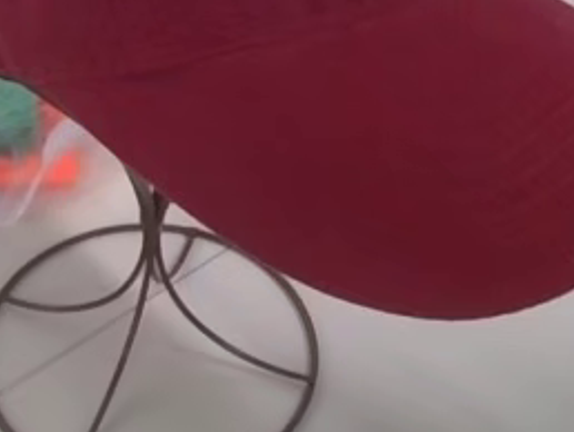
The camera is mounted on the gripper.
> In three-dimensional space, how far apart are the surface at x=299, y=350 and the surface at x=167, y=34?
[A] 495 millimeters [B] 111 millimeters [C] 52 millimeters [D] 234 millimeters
D
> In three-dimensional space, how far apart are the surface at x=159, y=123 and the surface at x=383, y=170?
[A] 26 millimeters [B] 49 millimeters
B
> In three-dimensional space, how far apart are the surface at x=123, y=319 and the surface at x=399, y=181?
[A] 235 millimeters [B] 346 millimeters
A
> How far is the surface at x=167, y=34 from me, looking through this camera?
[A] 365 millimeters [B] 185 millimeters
B
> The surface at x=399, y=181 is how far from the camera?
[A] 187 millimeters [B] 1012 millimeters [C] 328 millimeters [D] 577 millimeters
A
